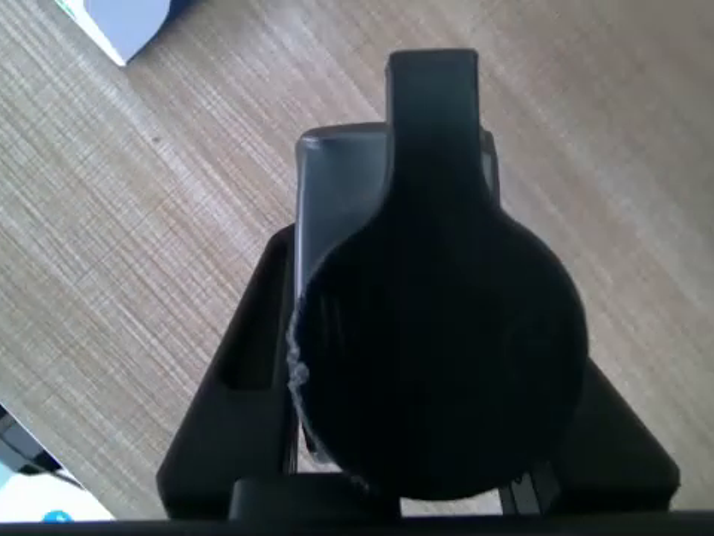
The distance between the lens and the surface at (592, 259) is 22.8 cm.
The surface at (131, 392) has a depth from the camera of 21.1 cm.
Measured point to point, the surface at (551, 197) and the surface at (217, 63) are 16.0 cm apart.
From the viewpoint of this photo, the surface at (134, 466) is 21.2 cm away.
Relative to the camera, the surface at (156, 341) sits at a depth of 21.0 cm.
The surface at (551, 197) has a depth from the camera of 22.5 cm.
